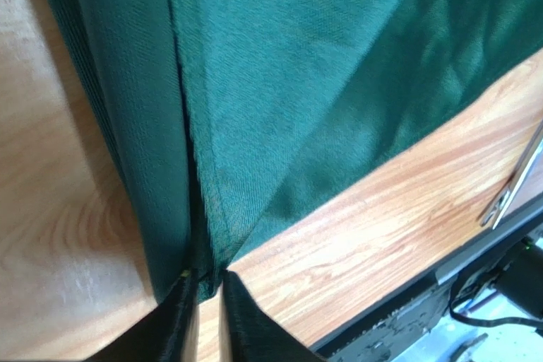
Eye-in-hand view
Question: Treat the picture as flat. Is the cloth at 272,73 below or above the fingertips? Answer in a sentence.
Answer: The cloth at 272,73 appears above the fingertips in the picture.

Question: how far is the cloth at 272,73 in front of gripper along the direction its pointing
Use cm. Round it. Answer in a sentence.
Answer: The cloth at 272,73 lies ahead of the gripper tips, along the gripper axis, by 3 cm.

